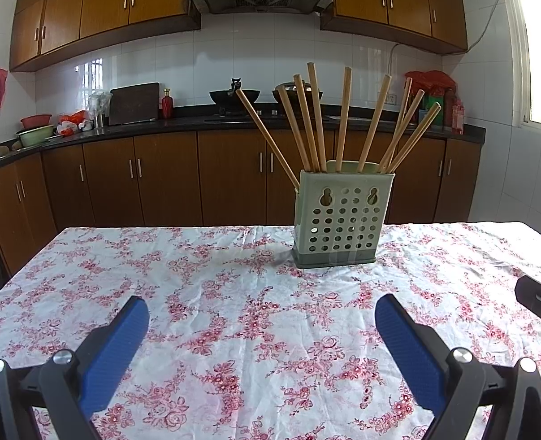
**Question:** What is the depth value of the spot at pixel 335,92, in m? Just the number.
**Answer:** 1.887

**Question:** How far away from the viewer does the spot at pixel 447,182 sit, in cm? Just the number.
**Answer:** 159.8

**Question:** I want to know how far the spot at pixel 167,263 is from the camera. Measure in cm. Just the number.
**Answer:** 39.3

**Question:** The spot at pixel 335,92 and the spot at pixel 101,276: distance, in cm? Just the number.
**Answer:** 200.7

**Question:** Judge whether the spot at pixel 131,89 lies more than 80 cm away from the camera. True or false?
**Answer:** True

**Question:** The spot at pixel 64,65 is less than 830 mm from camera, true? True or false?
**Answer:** False

